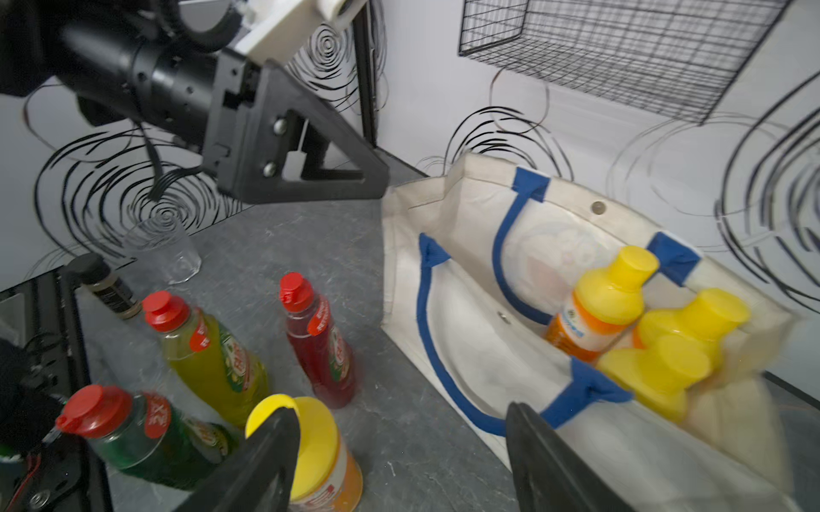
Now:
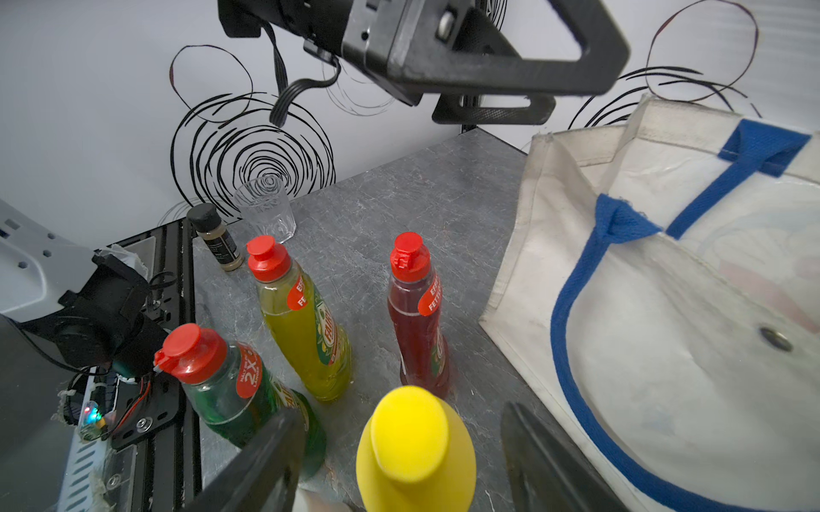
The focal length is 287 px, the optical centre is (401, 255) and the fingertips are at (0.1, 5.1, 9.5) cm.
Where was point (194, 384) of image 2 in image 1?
[100, 437]
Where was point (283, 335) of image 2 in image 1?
[190, 375]
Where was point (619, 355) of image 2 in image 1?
[463, 336]
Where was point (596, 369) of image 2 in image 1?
[455, 349]
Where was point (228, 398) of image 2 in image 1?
[138, 442]
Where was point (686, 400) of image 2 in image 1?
[500, 359]
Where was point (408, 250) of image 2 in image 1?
[291, 288]
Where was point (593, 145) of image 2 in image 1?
[427, 190]
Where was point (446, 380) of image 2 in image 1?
[353, 381]
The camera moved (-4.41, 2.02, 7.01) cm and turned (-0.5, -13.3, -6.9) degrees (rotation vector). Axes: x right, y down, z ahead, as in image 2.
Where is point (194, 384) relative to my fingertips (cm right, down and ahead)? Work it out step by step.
In image 1: (100, 437)
Lens distortion: small, but non-square pixels can throw off triangulation
Estimated depth: about 17.8 cm
Right of the camera: about -12.9 cm
Down from the camera: about 7.5 cm
Offset = (right, down, depth) - fingertips = (-12.9, 7.5, 17.8) - (0.1, 5.1, 9.5) = (-13.0, 2.4, 8.3) cm
Is that point where the fingertips would close? no
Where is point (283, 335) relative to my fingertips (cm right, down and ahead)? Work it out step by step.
In image 1: (190, 375)
Lens distortion: small
With the camera's turn undone = (190, 375) rotated by (0.5, 13.3, 6.9) degrees = (269, 338)
Shift in x = 269 - 283 = -14 px
Pixels from centre = 269 - 401 = -132 px
Depth = (focal length * move right - pixels from centre * move ahead) / shift = (287 * (-4.41) - (-132) * 7.01) / (-14) = (-1265.67 - (-925.32)) / (-14) = -340.35 / (-14) = 24.3 cm
Right of the camera: about -10.1 cm
Down from the camera: about 6.3 cm
Offset = (right, down, depth) - fingertips = (-10.1, 6.3, 24.3) - (0.1, 5.1, 9.5) = (-10.2, 1.2, 14.8) cm
Is that point where the fingertips would close? no
